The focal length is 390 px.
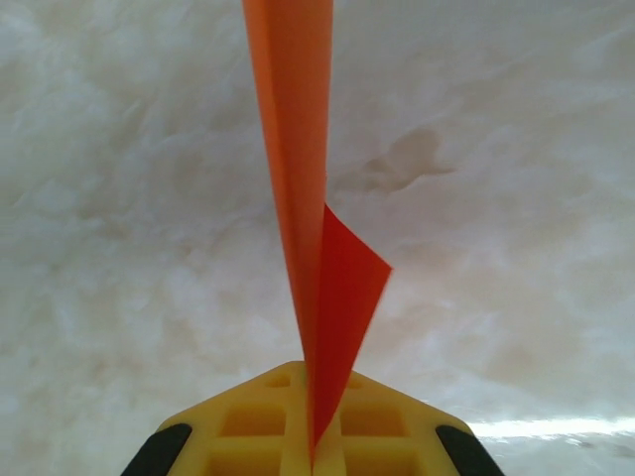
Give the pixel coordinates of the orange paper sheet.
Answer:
(293,138)

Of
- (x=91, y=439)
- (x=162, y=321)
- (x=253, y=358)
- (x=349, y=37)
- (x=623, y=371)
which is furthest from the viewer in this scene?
(x=91, y=439)

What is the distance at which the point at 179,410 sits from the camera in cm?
25.6

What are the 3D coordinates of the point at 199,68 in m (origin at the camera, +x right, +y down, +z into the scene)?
(-0.071, -0.111, 0.249)

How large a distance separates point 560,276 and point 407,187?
8.3cm

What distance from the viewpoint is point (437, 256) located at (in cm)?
20.0

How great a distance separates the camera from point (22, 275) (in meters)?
0.309

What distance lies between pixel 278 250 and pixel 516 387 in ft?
0.467

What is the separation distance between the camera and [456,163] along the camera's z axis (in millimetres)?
197

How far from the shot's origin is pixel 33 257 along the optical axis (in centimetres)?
30.4

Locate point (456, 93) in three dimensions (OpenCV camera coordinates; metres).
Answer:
(0.074, -0.075, 0.196)

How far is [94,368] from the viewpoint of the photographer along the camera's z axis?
0.282 meters

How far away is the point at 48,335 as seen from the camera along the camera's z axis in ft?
0.980

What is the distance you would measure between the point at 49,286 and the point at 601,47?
376 millimetres

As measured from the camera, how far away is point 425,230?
0.202 m

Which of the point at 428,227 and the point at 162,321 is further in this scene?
the point at 162,321

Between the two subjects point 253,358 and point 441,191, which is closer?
point 441,191

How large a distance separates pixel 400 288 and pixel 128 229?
0.618ft
